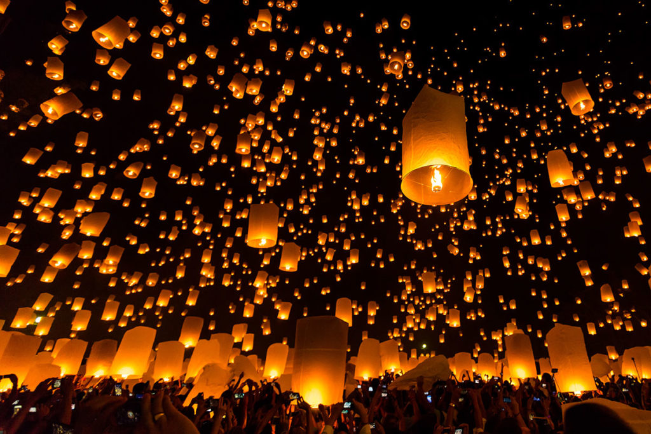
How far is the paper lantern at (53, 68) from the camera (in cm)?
579.3
